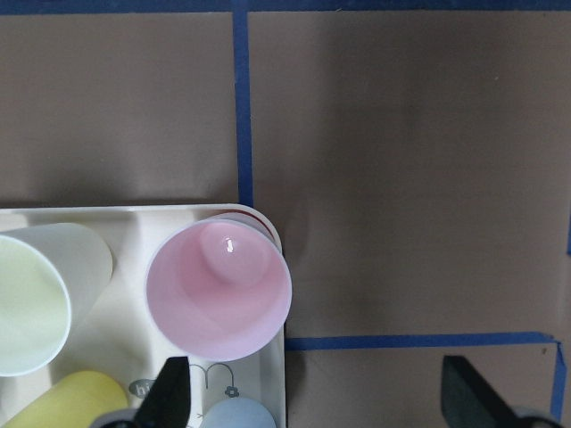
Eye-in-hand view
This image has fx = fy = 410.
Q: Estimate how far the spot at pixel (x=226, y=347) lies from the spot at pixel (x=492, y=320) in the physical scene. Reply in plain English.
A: ~8.1 in
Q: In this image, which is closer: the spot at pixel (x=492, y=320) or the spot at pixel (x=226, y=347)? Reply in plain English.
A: That's the spot at pixel (x=226, y=347).
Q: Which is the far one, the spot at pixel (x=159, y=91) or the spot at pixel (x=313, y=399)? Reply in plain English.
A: The spot at pixel (x=313, y=399), I'd say.
